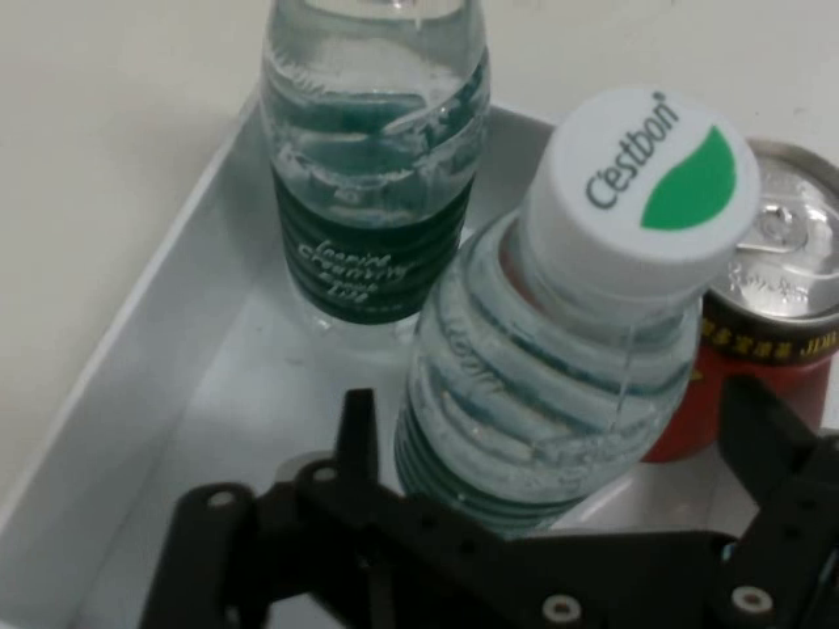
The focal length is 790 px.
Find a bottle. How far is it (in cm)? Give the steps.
Position in the image: (555, 357)
Opposite edges: (458, 255), (693, 359)
Apparent span = sqrt((693 - 458)**2 + (359 - 255)**2) = 257 px
Real span ~ 4.8 cm
Depth = focal length * real span / apparent span = 790 * 4.8 / 257 = 14.8 cm
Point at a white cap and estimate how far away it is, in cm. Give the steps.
Position in the image: (645, 193)
Opposite edges: (597, 301), (689, 100)
Apparent span = sqrt((689 - 597)**2 + (301 - 100)**2) = 221 px
Real span ~ 3.2 cm
Depth = focal length * real span / apparent span = 790 * 3.2 / 221 = 11.4 cm
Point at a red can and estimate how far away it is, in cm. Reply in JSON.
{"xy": [770, 313], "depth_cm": 18.8}
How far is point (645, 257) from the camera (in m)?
0.108
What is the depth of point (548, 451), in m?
0.157
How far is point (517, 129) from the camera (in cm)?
26.4
